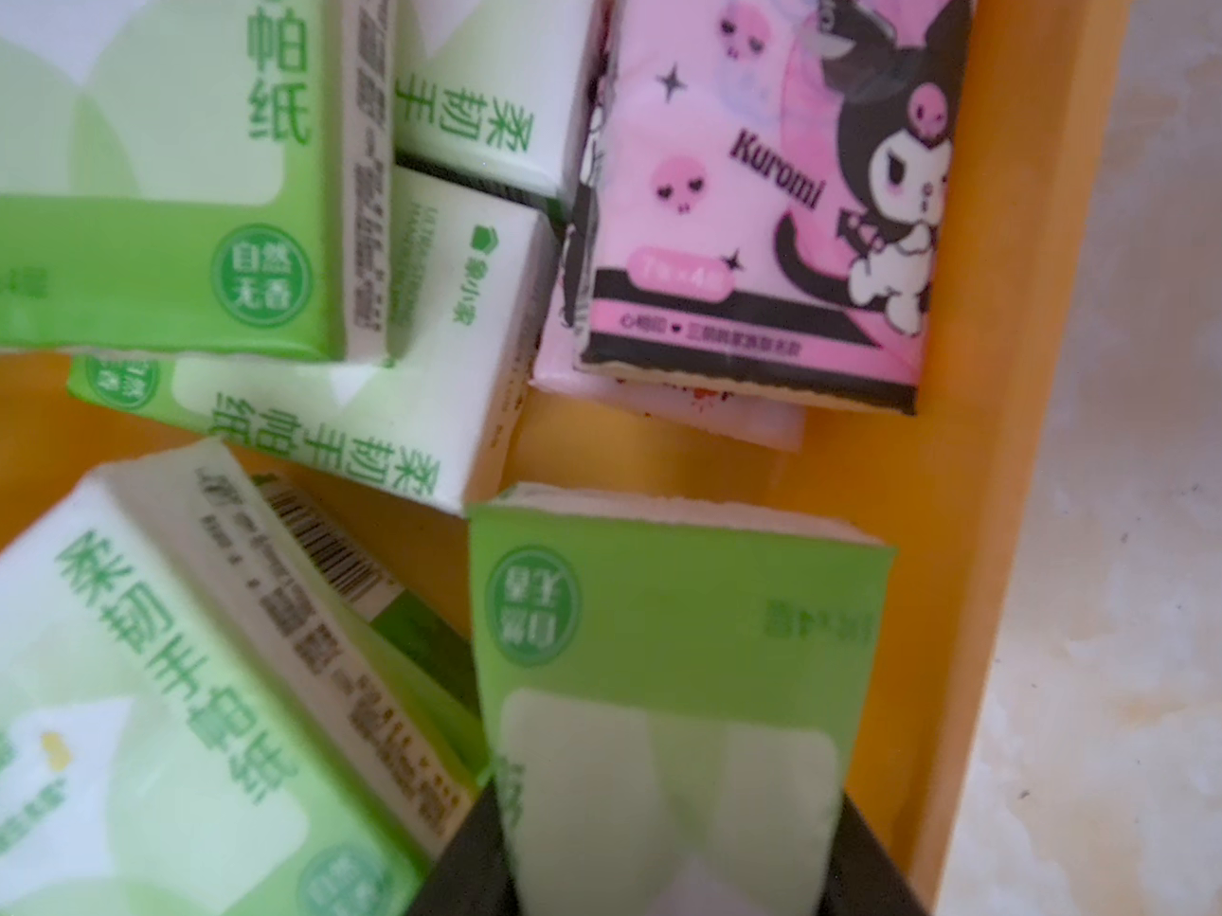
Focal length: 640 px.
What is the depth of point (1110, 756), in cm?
16.2
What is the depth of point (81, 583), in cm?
8.3
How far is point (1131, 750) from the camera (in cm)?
16.2
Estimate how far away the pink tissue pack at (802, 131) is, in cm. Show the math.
Real size ≈ 5.3 cm
Opposite edges: (605, 102), (951, 153)
Apparent size = √((951 − 605)² + (153 − 102)²) = 350 px
Distance = focal length × real size / apparent size = 640 × 5.3 / 350 = 9.7 cm
